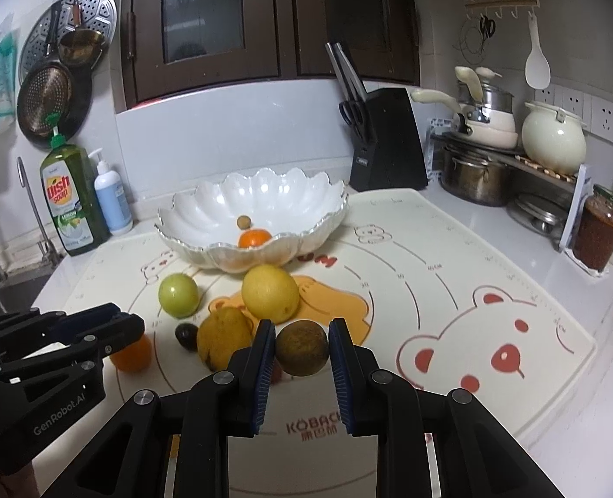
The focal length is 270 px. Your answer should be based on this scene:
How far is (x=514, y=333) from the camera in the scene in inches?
8.43

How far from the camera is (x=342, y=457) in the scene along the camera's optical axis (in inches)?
5.65

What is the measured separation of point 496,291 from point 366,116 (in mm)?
377

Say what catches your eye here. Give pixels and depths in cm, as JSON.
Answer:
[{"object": "round brown fruit", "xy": [302, 347], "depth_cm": 10.5}, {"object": "dark plum", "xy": [186, 335], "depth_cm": 22.2}]

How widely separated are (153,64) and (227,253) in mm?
522

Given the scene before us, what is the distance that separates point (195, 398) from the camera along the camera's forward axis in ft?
0.199

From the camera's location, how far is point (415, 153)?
51.9cm

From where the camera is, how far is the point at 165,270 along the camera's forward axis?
1.150 ft

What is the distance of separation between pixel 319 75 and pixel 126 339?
0.648m

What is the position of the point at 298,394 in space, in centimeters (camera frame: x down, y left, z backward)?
(11.6, 0.6, -19.2)

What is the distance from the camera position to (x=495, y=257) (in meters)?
0.335

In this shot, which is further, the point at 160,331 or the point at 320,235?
the point at 320,235

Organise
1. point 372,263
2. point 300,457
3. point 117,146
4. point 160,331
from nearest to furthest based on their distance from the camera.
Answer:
point 300,457
point 160,331
point 372,263
point 117,146

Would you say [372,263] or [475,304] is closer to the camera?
[475,304]

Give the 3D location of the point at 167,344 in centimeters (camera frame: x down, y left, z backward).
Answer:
(9.7, 14.1, -23.6)

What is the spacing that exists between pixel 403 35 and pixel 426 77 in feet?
0.459

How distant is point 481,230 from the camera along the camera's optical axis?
0.410m

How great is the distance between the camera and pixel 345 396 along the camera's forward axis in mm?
72
